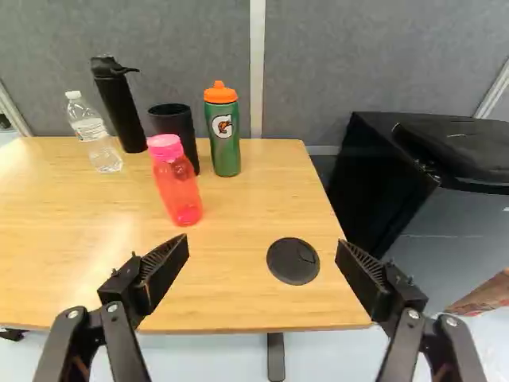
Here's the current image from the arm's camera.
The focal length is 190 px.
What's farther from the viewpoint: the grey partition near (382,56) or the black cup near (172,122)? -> The grey partition.
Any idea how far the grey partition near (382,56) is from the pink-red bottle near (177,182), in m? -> 0.730m.
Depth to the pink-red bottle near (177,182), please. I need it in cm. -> 32.9cm.
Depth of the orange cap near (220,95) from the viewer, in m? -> 0.405m.
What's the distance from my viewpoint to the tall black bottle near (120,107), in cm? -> 52.9cm.
